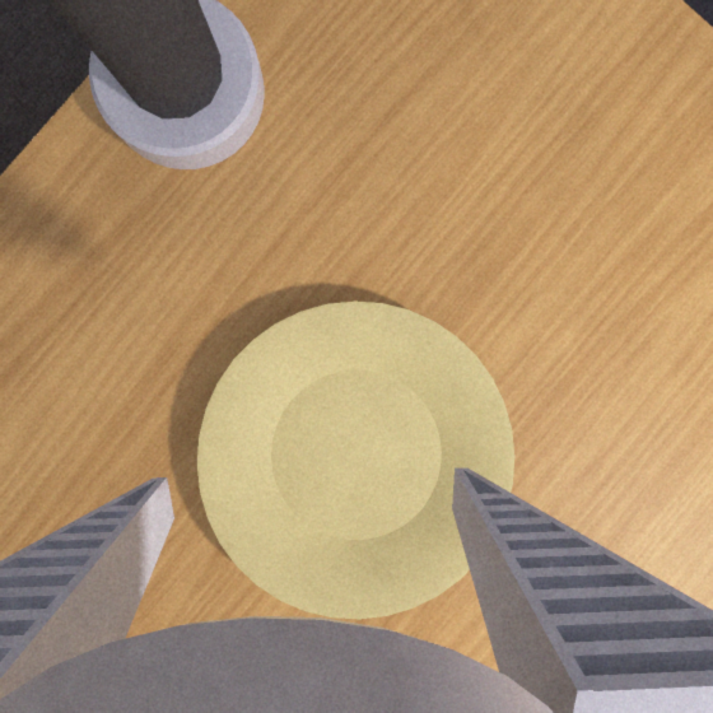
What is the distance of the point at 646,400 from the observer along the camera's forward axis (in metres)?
0.272

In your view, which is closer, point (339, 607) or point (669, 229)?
point (339, 607)

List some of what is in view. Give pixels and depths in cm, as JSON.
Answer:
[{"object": "plate", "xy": [349, 457], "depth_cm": 26.2}]

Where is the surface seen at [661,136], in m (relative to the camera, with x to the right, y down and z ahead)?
(0.180, -0.130, 0.272)

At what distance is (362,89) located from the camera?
267mm

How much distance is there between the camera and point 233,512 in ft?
0.820

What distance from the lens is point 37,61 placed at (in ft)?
1.670

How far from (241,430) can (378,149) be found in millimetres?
178

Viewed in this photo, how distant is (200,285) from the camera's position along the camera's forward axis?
0.865 ft

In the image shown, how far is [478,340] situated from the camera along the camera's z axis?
0.269m

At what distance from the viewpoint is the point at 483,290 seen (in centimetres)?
26.9

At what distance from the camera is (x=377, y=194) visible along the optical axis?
0.875 feet

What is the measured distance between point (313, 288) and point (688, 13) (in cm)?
27.5

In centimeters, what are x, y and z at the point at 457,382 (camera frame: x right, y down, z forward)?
(5.6, 1.4, 25.5)

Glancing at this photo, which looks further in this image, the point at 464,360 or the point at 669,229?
the point at 669,229

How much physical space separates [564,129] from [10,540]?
1.300 ft

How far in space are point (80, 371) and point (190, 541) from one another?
115 mm

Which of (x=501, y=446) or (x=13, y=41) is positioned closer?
(x=501, y=446)
